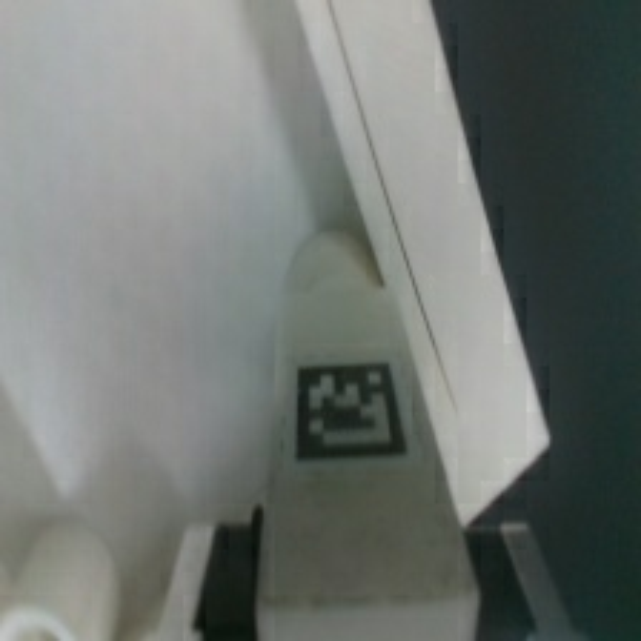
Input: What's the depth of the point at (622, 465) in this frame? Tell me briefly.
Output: From where the picture was taken, the point at (622, 465) is about 16.7 centimeters away.
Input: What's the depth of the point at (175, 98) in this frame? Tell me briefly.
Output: From where the picture was taken, the point at (175, 98) is about 13.8 centimeters away.
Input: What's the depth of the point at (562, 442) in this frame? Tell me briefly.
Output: From where the picture was taken, the point at (562, 442) is about 16.5 centimeters away.
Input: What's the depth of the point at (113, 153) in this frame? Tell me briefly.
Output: From where the picture was taken, the point at (113, 153) is about 14.1 centimeters away.
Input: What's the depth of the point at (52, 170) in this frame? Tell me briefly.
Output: From where the picture was taken, the point at (52, 170) is about 14.2 centimeters away.
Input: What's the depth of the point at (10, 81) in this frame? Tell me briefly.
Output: From where the picture was taken, the point at (10, 81) is about 13.7 centimeters away.
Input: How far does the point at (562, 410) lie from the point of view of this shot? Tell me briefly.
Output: From where the picture was taken, the point at (562, 410) is about 16.3 centimeters away.
